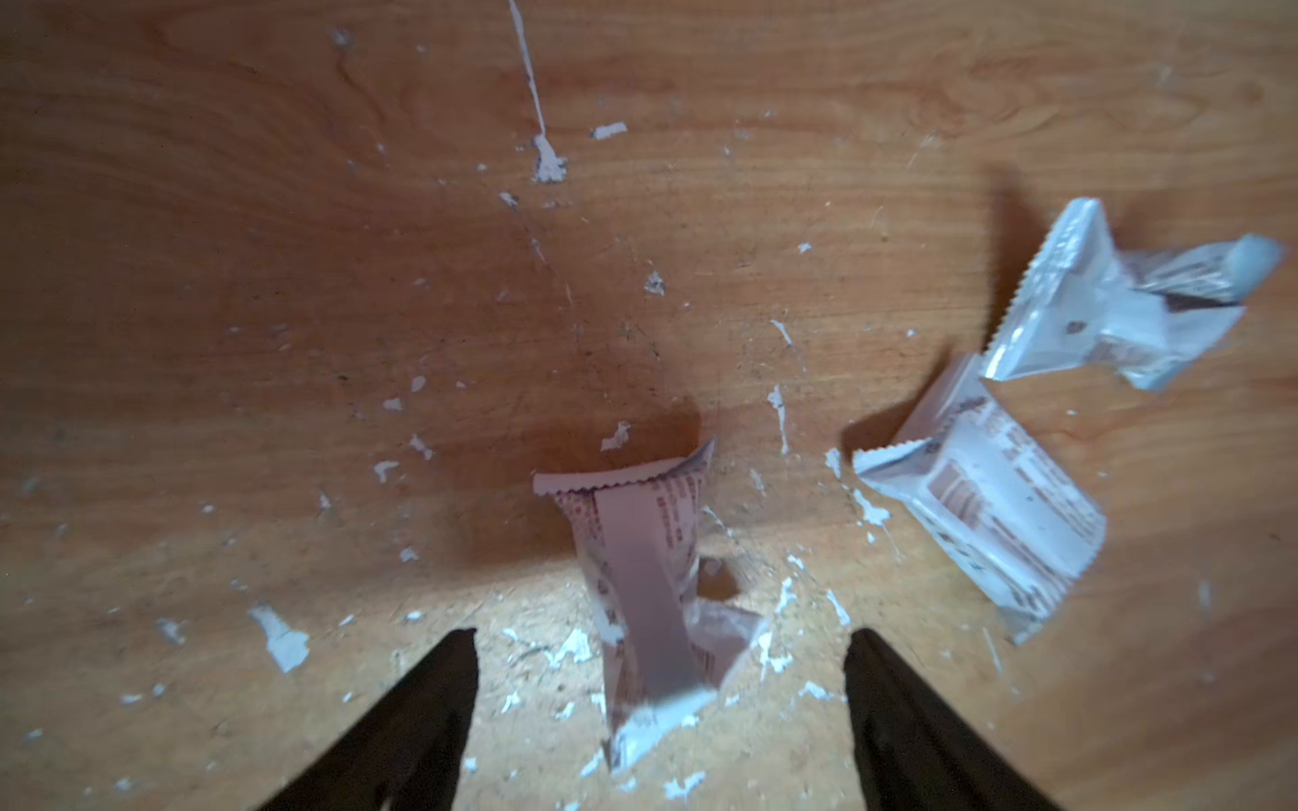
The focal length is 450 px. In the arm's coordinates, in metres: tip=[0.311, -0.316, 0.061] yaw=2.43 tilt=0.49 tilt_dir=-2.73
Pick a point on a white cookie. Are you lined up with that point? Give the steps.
White cookie: at (646, 561)
Spot straight below the gripper: (643, 618)
Error right in the image ≈ 0.001 m
Error up in the image ≈ 0.011 m
Image right, in the arm's axes = (cos(yaw), sin(yaw)) = (cos(2.43), sin(2.43)) = (-0.757, 0.653)
Image up, in the arm's axes = (-sin(yaw), cos(yaw)) = (-0.653, -0.757)
Move = error right · image right + error up · image up = 0.001 · (-0.757, 0.653) + 0.011 · (-0.653, -0.757) = (-0.008, -0.008) m
Goal = tip + move = (0.311, -0.316) + (-0.008, -0.008) = (0.303, -0.324) m
Length of the move = √((-0.008)² + (-0.008)²) = 0.011 m
Lined up (within 0.02 m)? 0.011 < 0.02, so yes
